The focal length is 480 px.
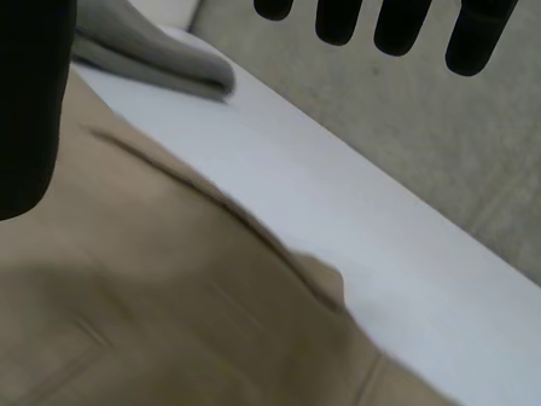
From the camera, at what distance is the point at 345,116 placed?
63.4 centimetres

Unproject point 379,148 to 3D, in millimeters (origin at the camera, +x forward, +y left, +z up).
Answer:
(604, -139, 70)

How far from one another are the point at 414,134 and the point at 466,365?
0.336 metres

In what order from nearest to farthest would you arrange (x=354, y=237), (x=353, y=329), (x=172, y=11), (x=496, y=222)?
(x=353, y=329), (x=354, y=237), (x=496, y=222), (x=172, y=11)

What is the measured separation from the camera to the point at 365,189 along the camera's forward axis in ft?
1.625

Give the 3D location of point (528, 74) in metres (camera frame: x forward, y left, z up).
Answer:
(0.491, -0.269, 0.134)

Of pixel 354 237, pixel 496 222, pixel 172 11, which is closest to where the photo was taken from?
pixel 354 237

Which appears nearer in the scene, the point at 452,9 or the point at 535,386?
the point at 535,386

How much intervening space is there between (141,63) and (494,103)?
14.70 inches

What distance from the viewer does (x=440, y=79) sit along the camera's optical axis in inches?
21.65

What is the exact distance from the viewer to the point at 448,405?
254mm

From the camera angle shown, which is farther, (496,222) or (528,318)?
(496,222)

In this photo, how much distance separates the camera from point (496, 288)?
43.2cm

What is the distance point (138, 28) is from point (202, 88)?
87mm

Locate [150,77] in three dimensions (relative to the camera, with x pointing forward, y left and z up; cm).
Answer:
(44.5, 11.4, 11.9)

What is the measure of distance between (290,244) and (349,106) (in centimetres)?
36.0

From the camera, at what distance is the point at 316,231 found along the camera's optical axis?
35.5cm

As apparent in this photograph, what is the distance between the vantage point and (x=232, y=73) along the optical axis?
1.597ft

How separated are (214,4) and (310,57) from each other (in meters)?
0.228

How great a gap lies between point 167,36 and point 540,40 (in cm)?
38.0

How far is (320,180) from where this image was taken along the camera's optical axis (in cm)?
45.2

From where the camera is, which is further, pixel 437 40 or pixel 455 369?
pixel 437 40

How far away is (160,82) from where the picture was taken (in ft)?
1.485
